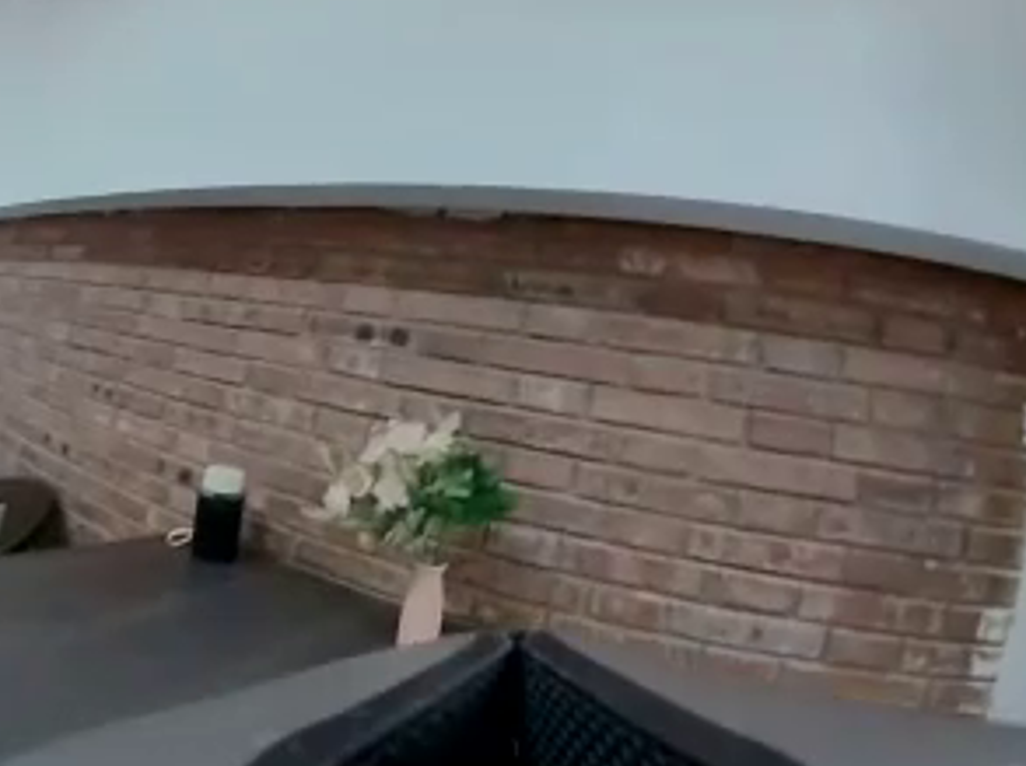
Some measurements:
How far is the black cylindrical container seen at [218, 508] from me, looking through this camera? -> 82.8 cm.
